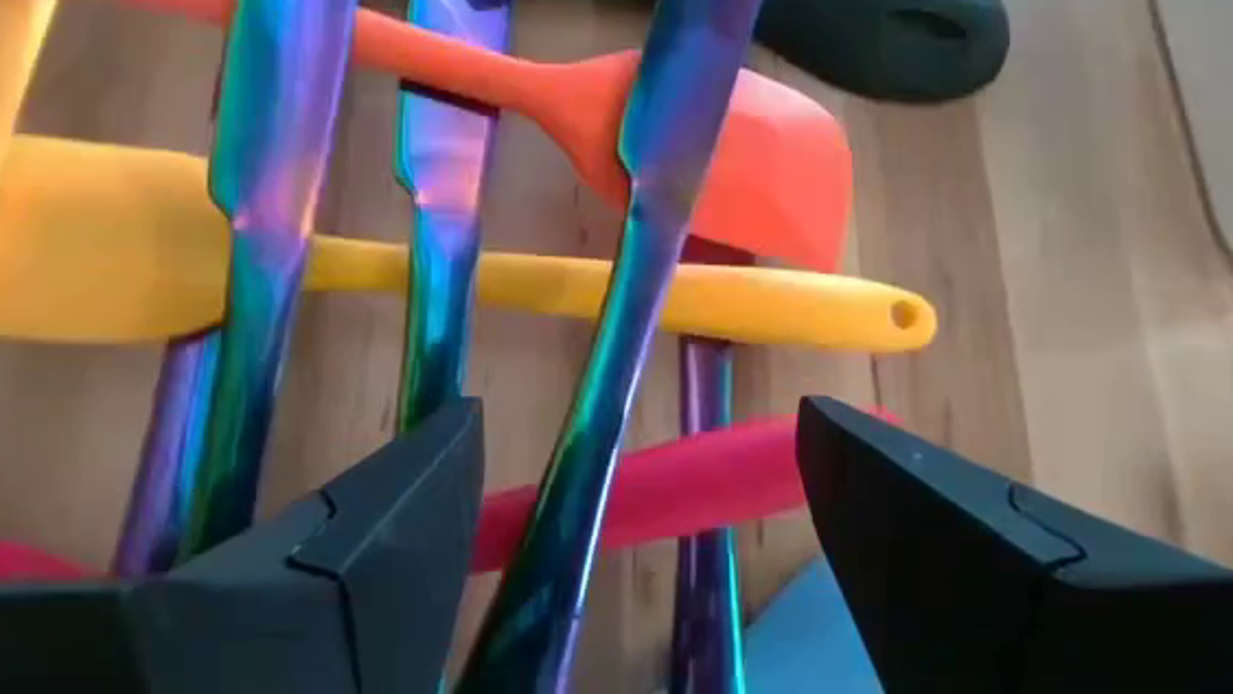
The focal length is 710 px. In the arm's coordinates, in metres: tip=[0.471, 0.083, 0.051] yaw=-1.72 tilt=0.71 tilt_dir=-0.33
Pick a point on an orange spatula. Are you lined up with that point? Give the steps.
Orange spatula: at (747, 125)
Where the gripper would land if it went straight down: (630, 434)
Gap right in the image ≈ 0.027 m
Gap up in the image ≈ 0.066 m
Image right, in the arm's axes = (cos(yaw), sin(yaw)) = (cos(-1.72), sin(-1.72)) = (-0.149, -0.989)
Image up, in the arm's axes = (-sin(yaw), cos(yaw)) = (0.989, -0.149)
Move = gap right × image right + gap up × image up = 0.027 × (-0.149, -0.989) + 0.066 × (0.989, -0.149) = (0.061, -0.037) m
Target = tip + move = (0.471, 0.083) + (0.061, -0.037) = (0.532, 0.046) m
Length of the move = √(0.061² + (-0.037)²) = 0.071 m
Lined up (within 0.02 m)? 0.071 ≥ 0.02, so no
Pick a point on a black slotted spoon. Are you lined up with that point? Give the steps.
Black slotted spoon: at (901, 5)
Where the gripper would land if it went straight down: (630, 434)
Gap right in the image ≈ 0.084 m
Gap up in the image ≈ 0.124 m
Image right, in the arm's axes = (cos(yaw), sin(yaw)) = (cos(-1.72), sin(-1.72)) = (-0.149, -0.989)
Image up, in the arm's axes = (-sin(yaw), cos(yaw)) = (0.989, -0.149)
Move = gap right × image right + gap up × image up = 0.084 × (-0.149, -0.989) + 0.124 × (0.989, -0.149) = (0.110, -0.102) m
Target = tip + move = (0.471, 0.083) + (0.110, -0.102) = (0.581, -0.019) m
Length of the move = √(0.110² + (-0.102)²) = 0.150 m
Lined up (within 0.02 m)? 0.150 ≥ 0.02, so no
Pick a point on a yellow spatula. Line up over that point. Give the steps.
Yellow spatula: at (531, 279)
Where the gripper would land if it went straight down: (630, 434)
Gap right in the image ≈ -0.017 m
Gap up in the image ≈ 0.033 m
Image right, in the arm's axes = (cos(yaw), sin(yaw)) = (cos(-1.72), sin(-1.72)) = (-0.149, -0.989)
Image up, in the arm's axes = (-sin(yaw), cos(yaw)) = (0.989, -0.149)
Move = gap right × image right + gap up × image up = -0.017 × (-0.149, -0.989) + 0.033 × (0.989, -0.149) = (0.035, 0.012) m
Target = tip + move = (0.471, 0.083) + (0.035, 0.012) = (0.506, 0.095) m
Length of the move = √(0.035² + 0.012²) = 0.037 m
Lined up already (within 0.02 m)? 0.037 ≥ 0.02, so no
